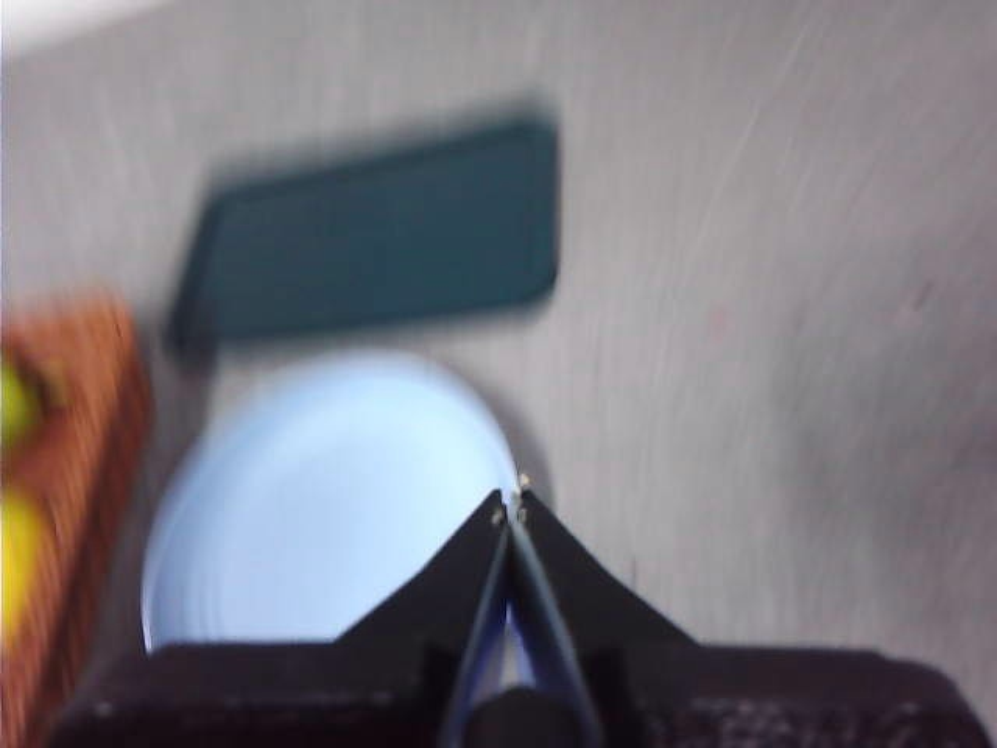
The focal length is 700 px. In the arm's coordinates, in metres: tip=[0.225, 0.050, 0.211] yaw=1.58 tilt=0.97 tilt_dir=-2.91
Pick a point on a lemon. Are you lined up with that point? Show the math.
Lemon: pixel (22, 522)
Going straight down, the gripper lands at: (657, 697)
Offset right in the image ≈ -0.350 m
Offset up in the image ≈ 0.099 m
Image right, in the arm's axes = (cos(yaw), sin(yaw)) = (cos(1.58), sin(1.58)) = (-0.009, 1.000)
Image up, in the arm's axes = (-sin(yaw), cos(yaw)) = (-1.000, -0.009)
Move = offset right · image right + offset up · image up = -0.350 · (-0.009, 1.000) + 0.099 · (-1.000, -0.009) = (-0.096, -0.351) m
Goal = tip + move = (0.225, 0.050) + (-0.096, -0.351) = (0.129, -0.301) m
Length of the move = √((-0.096)² + (-0.351)²) = 0.364 m
Lined up (within 0.02 m)? 0.364 ≥ 0.02, so no
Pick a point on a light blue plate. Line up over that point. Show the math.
Light blue plate: pixel (306, 510)
Going straight down, the gripper lands at: (657, 697)
Offset right in the image ≈ -0.174 m
Offset up in the image ≈ 0.096 m
Image right, in the arm's axes = (cos(yaw), sin(yaw)) = (cos(1.58), sin(1.58)) = (-0.009, 1.000)
Image up, in the arm's axes = (-sin(yaw), cos(yaw)) = (-1.000, -0.009)
Move = offset right · image right + offset up · image up = -0.174 · (-0.009, 1.000) + 0.096 · (-1.000, -0.009) = (-0.094, -0.175) m
Goal = tip + move = (0.225, 0.050) + (-0.094, -0.175) = (0.131, -0.125) m
Length of the move = √((-0.094)² + (-0.175)²) = 0.199 m
Lined up before the move (within 0.02 m)? 0.199 ≥ 0.02, so no
